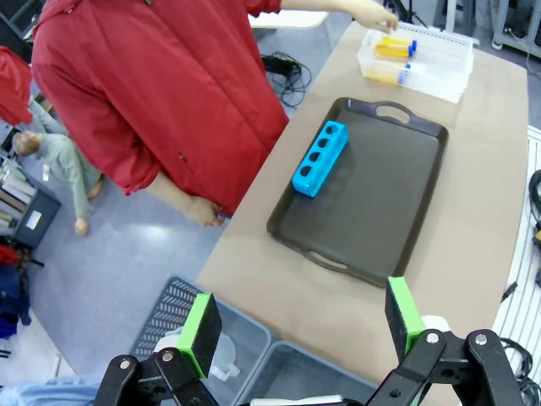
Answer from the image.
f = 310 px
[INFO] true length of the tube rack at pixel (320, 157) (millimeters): 177
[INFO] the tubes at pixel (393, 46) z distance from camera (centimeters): 74.0
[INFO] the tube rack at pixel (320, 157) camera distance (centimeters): 62.6
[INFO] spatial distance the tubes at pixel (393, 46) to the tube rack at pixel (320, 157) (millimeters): 441
